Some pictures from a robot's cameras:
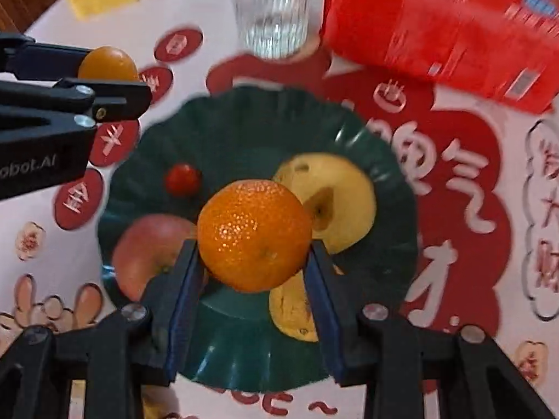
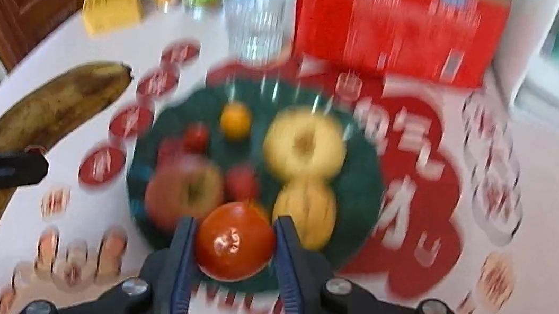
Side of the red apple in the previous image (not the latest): left.
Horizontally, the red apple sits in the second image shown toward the left.
